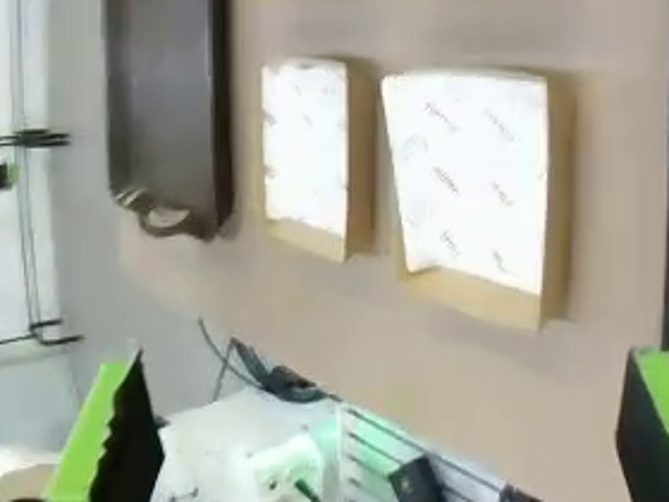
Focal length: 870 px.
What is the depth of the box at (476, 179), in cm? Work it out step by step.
Physical size ≈ 14.8 cm
Edge pixels: (473, 315), (479, 74)
Size in pixels = √((479 − 473)² + (315 − 74)²) = 241 px
Depth = focal length × physical size / size in pixels = 870 × 14.8 / 241 = 53.4 cm
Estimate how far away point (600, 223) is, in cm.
46.9
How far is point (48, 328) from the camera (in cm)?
424.6
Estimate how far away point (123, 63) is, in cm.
100.3
